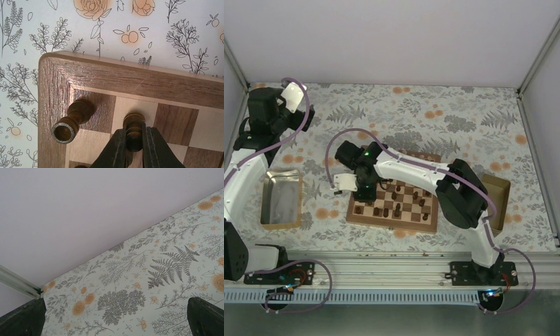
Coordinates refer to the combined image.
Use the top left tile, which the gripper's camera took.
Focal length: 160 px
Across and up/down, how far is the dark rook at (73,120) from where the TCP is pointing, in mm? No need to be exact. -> left: 36; up: 12
